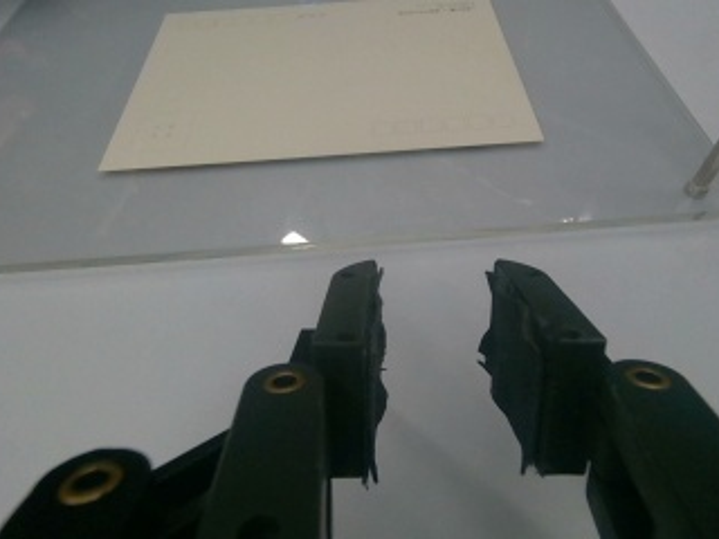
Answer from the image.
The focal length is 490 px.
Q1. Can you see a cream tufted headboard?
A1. No.

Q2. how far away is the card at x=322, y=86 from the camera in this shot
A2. Around 23.7 cm.

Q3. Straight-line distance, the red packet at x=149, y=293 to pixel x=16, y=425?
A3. Red packet not visible.

